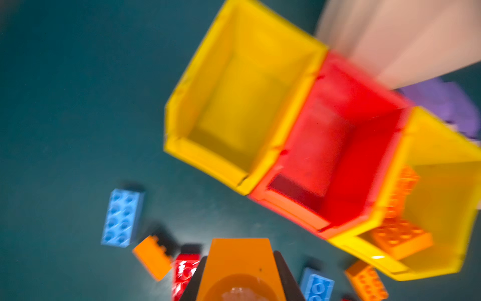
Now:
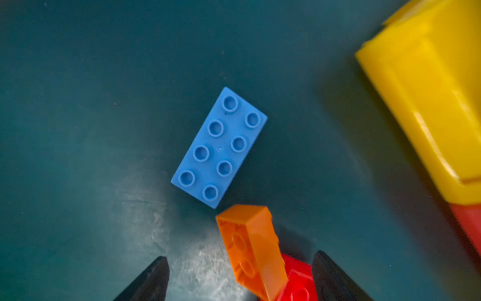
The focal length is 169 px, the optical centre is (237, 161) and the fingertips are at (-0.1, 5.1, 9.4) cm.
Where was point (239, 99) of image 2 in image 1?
[121, 192]
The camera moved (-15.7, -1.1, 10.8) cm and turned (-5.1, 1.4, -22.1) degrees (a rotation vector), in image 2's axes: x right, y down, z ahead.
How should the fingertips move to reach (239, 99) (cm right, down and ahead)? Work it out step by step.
Same point in image 1: (121, 192)
Lens distortion: small
Corrected for the turn = (121, 192) rotated by (5.1, -1.4, 22.1) degrees = (115, 130)
Shift in x = 115 - 239 = -124 px
Pixels from centre = 115 - 237 = -122 px
Depth = (focal length * move right - pixels from centre * move ahead) / shift = (169 * (-15.7) - (-122) * 10.8) / (-124) = (-2653.3 - (-1317.6)) / (-124) = -1335.7 / (-124) = 10.8 cm
Right of the camera: about 0.1 cm
Down from the camera: about -3.7 cm
From the fingertips = (right, down, depth) - fingertips = (0.1, -3.7, 10.8) - (-0.1, 5.1, 9.4) = (0.2, -8.8, 1.4) cm
Between the fingers? no
